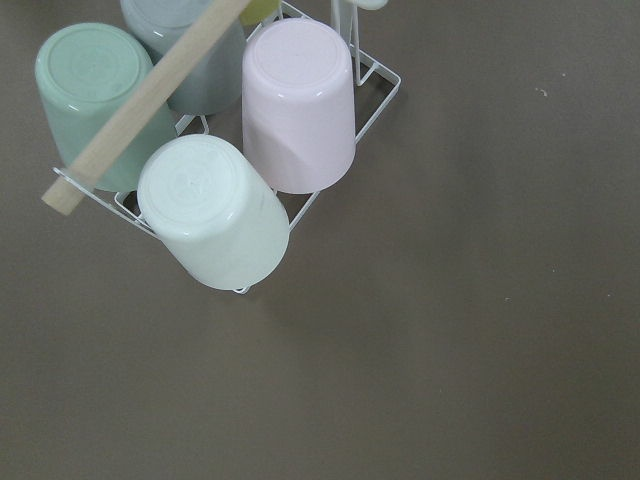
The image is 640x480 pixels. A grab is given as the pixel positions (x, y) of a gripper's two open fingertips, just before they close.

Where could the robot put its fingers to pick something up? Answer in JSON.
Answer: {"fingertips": [[156, 262], [275, 169]]}

